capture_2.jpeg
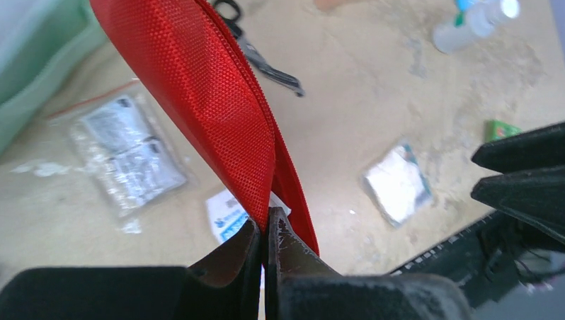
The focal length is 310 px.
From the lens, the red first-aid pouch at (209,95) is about 3.8 inches away.
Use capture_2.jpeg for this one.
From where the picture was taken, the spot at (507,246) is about 18.2 inches away.
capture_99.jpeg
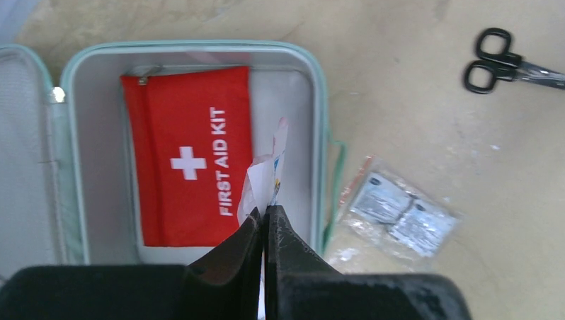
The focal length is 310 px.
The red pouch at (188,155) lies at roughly 12.5 inches from the camera.
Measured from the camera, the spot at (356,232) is 13.3 inches away.
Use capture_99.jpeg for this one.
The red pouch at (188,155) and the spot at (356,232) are 7.9 inches apart.
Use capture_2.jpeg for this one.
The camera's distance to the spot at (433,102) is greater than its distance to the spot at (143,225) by 5.4 inches.
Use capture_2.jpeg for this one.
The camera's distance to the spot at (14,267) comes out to 10.6 inches.
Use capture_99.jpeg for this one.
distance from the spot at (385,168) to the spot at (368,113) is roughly 2.4 inches
